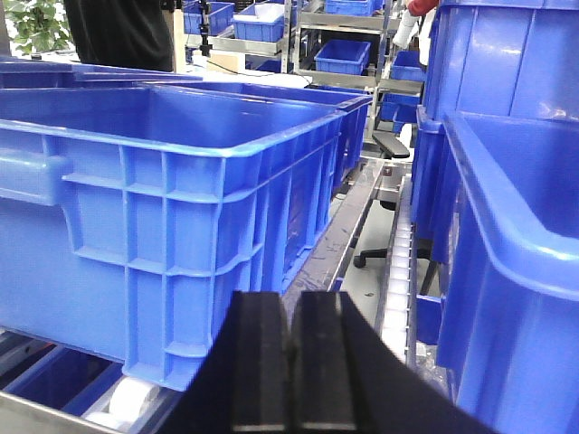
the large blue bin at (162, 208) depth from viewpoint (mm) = 251
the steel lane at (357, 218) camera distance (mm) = 601
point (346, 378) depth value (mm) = 82
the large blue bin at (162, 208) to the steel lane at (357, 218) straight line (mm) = 387
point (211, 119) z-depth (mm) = 660
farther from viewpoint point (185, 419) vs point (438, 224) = point (438, 224)
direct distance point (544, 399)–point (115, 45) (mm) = 1816
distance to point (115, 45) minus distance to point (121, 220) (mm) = 1424
